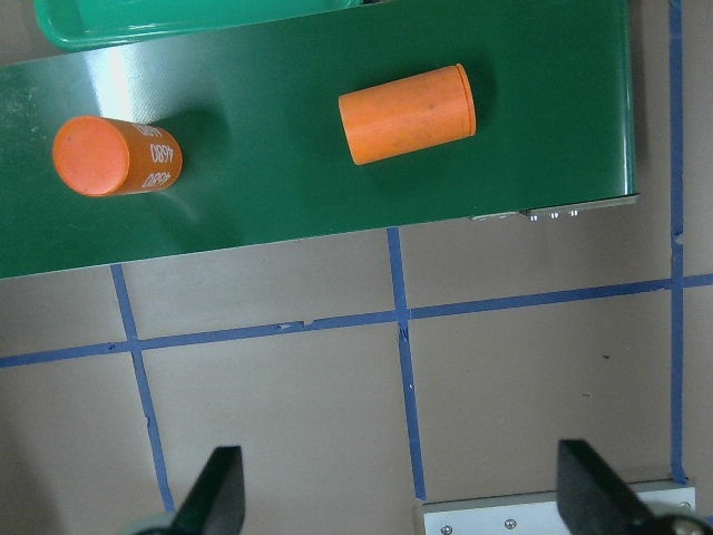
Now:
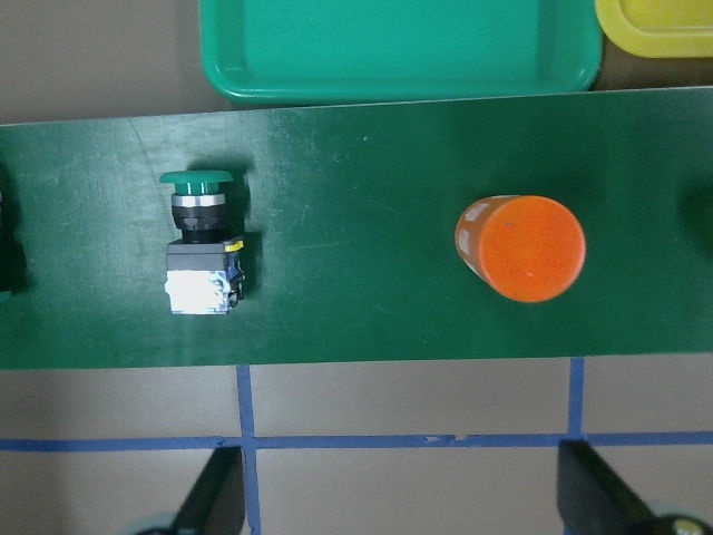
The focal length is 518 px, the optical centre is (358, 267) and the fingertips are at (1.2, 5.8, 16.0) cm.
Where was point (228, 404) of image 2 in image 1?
[112, 311]
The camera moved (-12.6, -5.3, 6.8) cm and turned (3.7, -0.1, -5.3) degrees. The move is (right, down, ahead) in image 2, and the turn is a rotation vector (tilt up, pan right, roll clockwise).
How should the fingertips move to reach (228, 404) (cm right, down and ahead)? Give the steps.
In image 1: (112, 311)
Lens distortion: small
Corrected for the turn = (112, 311) rotated by (-3.7, 0.1, 5.3) degrees = (107, 322)
Shift in x = 107 - 228 = -121 px
Pixels from centre = 107 - 358 = -251 px
Depth = (focal length * move right - pixels from centre * move ahead) / shift = (518 * (-12.6) - (-251) * 6.8) / (-121) = (-6526.8 - (-1706.8)) / (-121) = -4820 / (-121) = 39.8 cm
Right of the camera = (x - centre x) * depth / focal length = (228 - 358) * 39.8 / 518 = -10.0 cm
Down from the camera = (y - centre y) * depth / focal length = (404 - 267) * 39.8 / 518 = 10.5 cm
From the fingertips = (right, down, depth) - fingertips = (-10.0, 10.5, 39.8) - (1.2, 5.8, 16.0) = (-11.2, 4.7, 23.8) cm
Between the fingers? no
